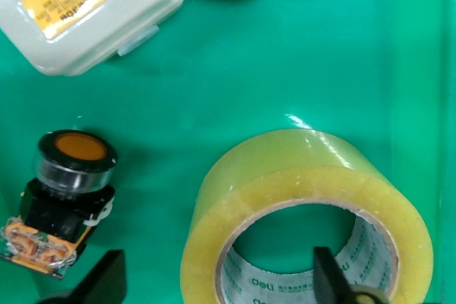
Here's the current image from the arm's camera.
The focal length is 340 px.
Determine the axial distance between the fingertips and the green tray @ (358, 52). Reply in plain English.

0.6 centimetres from the fingertips.

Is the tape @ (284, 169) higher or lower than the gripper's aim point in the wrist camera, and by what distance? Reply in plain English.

The tape @ (284, 169) is 4.9 centimetres up.

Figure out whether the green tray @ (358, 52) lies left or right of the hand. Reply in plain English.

The answer is right.

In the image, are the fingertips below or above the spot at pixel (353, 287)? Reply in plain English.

The fingertips appear above the spot at pixel (353, 287) in the image.

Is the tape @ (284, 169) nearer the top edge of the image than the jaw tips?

Yes.

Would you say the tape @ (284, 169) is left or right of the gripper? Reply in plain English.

Right for the tape @ (284, 169).

